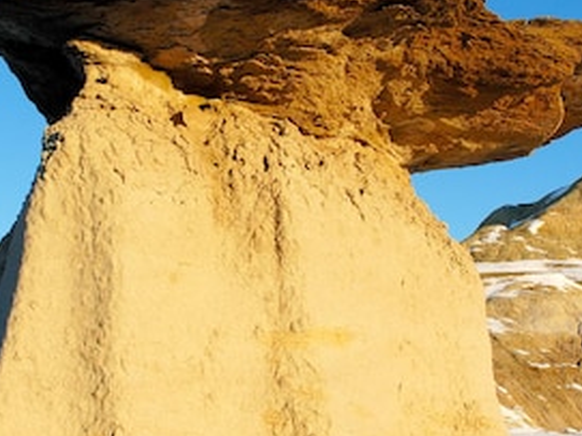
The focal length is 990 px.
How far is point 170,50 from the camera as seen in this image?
6132 mm

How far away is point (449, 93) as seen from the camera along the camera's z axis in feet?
24.0

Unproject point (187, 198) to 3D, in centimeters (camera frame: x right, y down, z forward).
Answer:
(-61, -11, 580)

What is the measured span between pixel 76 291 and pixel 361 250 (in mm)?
2002

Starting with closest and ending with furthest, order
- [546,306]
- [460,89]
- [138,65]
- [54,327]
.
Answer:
[54,327], [138,65], [460,89], [546,306]

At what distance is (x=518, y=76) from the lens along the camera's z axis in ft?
23.9

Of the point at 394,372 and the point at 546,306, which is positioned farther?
the point at 546,306

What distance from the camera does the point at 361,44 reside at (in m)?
6.42

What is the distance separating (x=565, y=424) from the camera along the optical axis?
32035 millimetres

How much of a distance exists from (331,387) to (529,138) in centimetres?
348

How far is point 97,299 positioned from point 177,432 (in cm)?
81

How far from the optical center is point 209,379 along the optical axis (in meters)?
5.38

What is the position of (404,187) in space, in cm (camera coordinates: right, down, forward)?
(85, -23, 737)

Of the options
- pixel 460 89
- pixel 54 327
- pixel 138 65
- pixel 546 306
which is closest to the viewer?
pixel 54 327

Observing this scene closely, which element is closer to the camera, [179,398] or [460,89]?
[179,398]

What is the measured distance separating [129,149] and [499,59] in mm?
2911

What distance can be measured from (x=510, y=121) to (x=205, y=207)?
121 inches

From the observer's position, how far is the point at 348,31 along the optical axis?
623 cm

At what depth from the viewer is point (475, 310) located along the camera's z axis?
24.1ft

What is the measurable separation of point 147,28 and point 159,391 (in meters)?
2.21

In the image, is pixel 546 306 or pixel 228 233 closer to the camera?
pixel 228 233

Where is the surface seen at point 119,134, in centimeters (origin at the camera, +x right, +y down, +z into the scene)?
(-100, -49, 574)

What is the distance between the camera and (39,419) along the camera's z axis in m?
4.91
